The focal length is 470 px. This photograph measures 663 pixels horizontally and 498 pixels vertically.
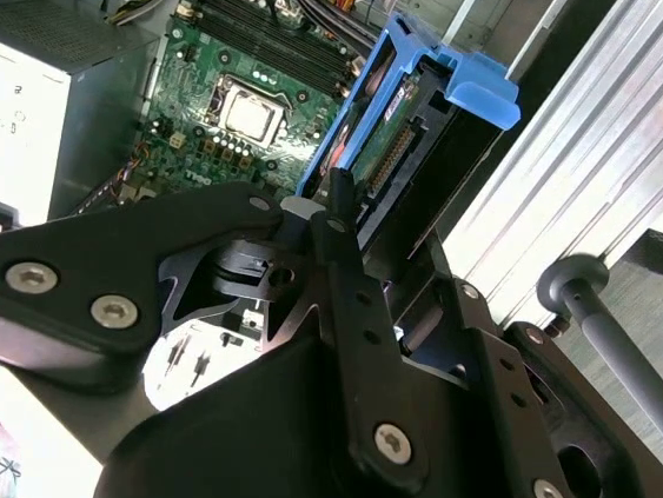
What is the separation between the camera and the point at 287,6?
360 millimetres

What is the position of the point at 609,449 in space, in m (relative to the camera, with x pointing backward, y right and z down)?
(-0.091, 0.055, 0.040)

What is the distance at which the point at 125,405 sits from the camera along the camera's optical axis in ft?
0.223

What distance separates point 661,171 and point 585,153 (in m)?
0.082

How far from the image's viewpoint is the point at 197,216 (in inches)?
3.79

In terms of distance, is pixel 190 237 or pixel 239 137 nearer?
pixel 190 237

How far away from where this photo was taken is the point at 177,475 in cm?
5.6

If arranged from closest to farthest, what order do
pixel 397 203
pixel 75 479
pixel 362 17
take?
pixel 75 479 < pixel 397 203 < pixel 362 17

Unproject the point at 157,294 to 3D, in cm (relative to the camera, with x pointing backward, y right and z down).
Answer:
(-7.5, -2.8, 0.7)

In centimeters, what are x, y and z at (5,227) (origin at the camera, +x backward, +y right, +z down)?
(-34.1, -23.7, -1.5)

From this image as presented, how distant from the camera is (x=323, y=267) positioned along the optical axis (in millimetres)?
97

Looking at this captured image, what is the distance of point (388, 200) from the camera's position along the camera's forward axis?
0.439 ft

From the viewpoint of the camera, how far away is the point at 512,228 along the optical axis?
0.502 metres

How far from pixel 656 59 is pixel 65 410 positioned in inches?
20.01

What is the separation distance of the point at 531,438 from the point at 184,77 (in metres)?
0.423

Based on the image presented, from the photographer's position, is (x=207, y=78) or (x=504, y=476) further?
(x=207, y=78)

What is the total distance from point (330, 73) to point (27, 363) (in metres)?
0.383

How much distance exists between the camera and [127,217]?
0.087 meters

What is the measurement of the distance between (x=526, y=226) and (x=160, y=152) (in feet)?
1.273

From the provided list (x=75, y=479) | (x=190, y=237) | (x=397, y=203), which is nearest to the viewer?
(x=75, y=479)

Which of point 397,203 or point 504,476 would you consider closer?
point 504,476

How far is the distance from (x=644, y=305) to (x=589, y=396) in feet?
5.885

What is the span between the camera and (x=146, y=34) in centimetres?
40.3
